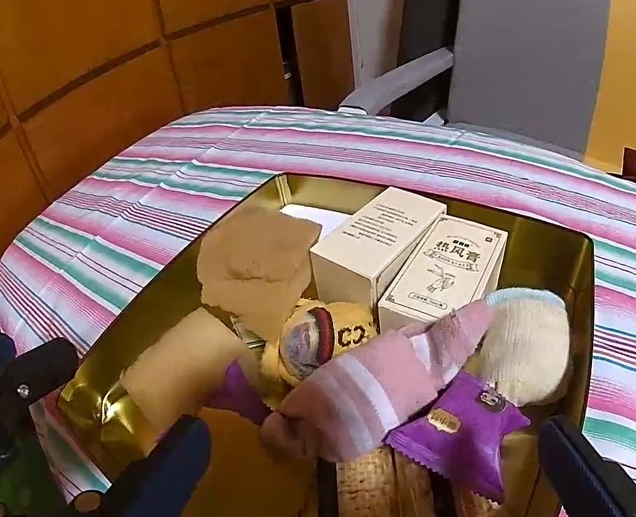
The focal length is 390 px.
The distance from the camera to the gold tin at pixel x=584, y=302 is 19.5 cm.
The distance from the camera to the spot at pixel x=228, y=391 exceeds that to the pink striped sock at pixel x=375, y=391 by 4.3 cm.
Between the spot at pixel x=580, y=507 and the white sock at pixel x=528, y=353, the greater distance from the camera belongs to the white sock at pixel x=528, y=353.
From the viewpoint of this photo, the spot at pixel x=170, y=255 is 37.9 cm away.
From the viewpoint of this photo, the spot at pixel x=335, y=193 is 34.1 cm away.
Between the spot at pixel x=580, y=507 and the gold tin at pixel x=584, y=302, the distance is 17.2 cm.
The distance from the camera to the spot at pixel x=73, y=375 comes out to 14.5 cm.
